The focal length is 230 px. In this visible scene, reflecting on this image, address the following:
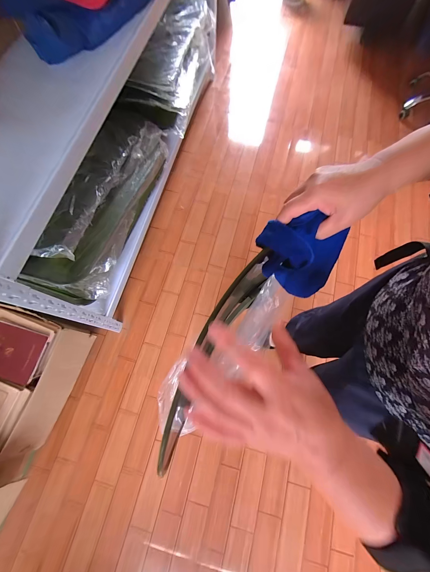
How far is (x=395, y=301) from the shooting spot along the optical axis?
13.53 inches

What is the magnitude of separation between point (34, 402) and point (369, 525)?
1.184 m

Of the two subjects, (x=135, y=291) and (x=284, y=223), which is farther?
(x=135, y=291)

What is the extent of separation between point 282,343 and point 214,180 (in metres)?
1.446

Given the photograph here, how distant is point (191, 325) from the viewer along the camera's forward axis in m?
1.195

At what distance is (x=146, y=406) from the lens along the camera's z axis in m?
1.077

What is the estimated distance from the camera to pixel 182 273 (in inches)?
50.45

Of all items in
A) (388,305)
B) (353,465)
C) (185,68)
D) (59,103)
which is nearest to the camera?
(353,465)

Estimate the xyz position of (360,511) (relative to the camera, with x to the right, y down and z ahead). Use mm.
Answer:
(115, 179, 181)

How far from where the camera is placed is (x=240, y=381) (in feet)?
0.636

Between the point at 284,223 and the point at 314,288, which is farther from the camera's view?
the point at 314,288

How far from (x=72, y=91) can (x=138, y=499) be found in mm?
1594

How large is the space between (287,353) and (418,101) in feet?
7.644

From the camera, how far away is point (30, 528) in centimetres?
93.7

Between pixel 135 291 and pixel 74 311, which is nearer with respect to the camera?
pixel 74 311

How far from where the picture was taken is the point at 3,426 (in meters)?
0.877

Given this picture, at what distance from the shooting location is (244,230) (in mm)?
1343

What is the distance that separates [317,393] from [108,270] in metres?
0.878

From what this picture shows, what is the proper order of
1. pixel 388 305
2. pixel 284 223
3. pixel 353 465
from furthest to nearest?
1. pixel 388 305
2. pixel 284 223
3. pixel 353 465

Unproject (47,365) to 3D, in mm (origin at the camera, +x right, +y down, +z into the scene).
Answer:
(-699, 335, 953)

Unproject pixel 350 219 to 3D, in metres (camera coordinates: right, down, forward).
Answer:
(0.165, -0.081, 0.278)

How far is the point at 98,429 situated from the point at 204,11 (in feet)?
7.364

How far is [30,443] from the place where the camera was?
0.923 m
